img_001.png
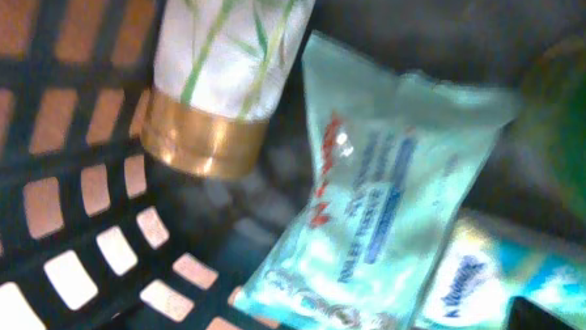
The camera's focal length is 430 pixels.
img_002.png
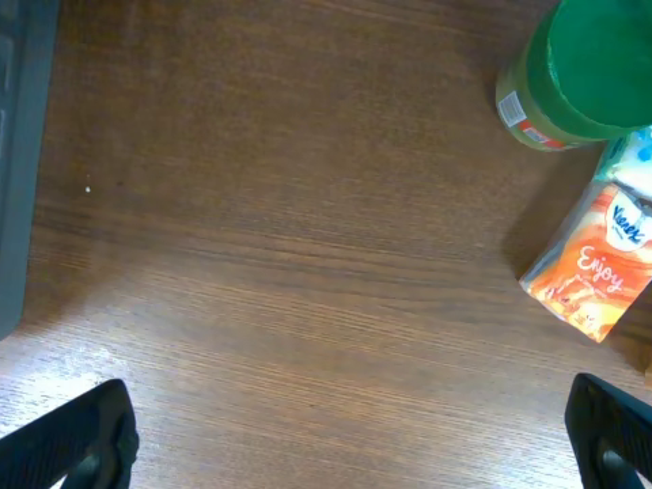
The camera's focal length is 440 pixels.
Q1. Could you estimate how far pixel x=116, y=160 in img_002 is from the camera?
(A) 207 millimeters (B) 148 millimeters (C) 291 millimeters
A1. C

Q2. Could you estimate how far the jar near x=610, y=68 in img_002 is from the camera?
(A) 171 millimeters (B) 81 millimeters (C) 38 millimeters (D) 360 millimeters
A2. A

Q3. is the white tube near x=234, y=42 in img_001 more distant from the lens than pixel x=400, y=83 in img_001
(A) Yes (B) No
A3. B

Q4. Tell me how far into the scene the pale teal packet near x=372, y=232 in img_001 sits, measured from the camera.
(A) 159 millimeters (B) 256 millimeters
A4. A

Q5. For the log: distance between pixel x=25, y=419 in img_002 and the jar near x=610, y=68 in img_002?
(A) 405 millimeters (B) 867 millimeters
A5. A

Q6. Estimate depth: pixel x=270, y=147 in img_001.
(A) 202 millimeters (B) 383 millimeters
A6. A

